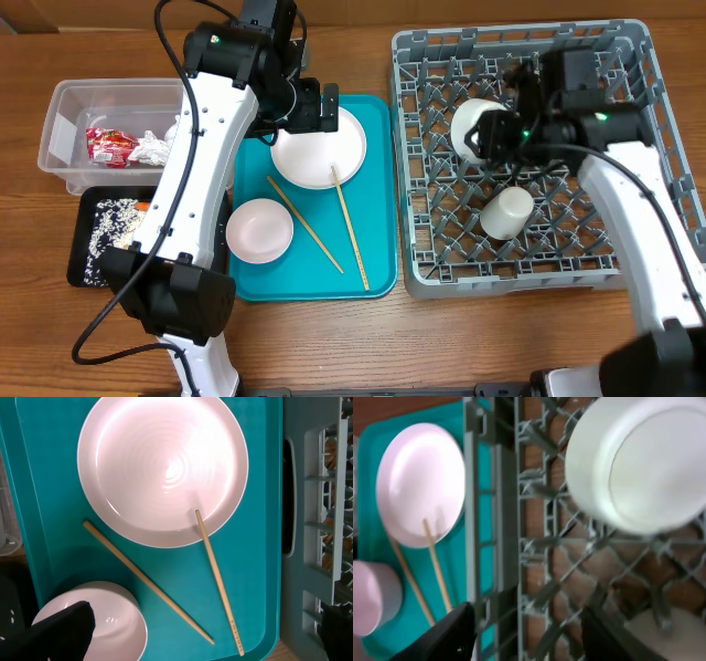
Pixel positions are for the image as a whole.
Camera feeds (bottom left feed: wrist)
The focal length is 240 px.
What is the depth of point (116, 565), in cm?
29.3
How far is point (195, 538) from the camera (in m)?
0.291
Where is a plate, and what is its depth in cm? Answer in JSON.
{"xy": [164, 467], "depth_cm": 27.9}
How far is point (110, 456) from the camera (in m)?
0.263
